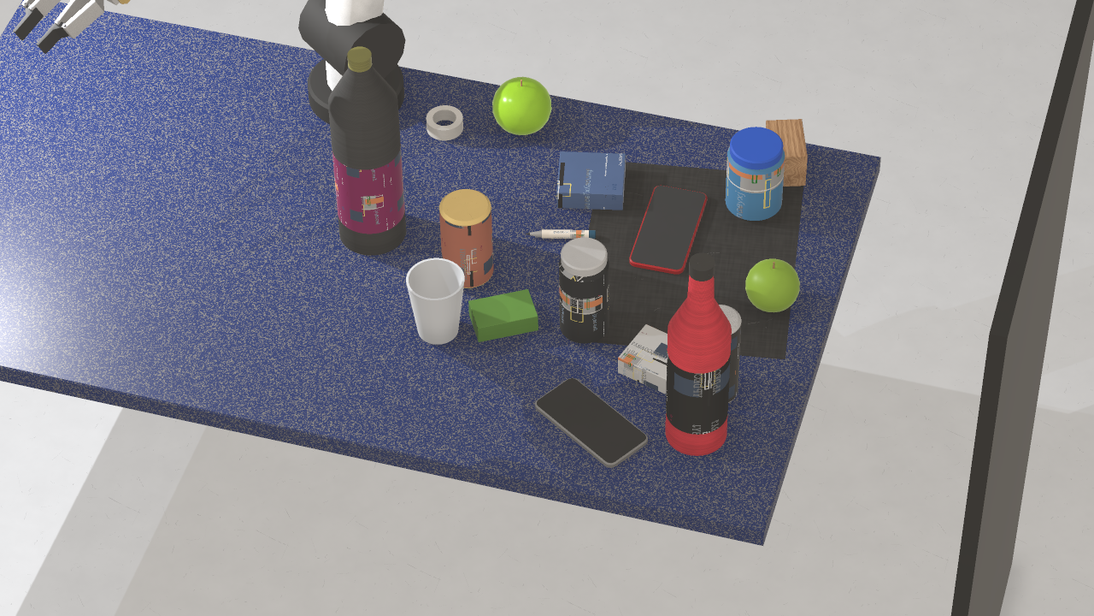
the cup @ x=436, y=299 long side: 0.1 metres
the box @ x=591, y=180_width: 0.1 metres
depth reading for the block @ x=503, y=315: 3.9 metres
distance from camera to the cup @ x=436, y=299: 3.8 metres
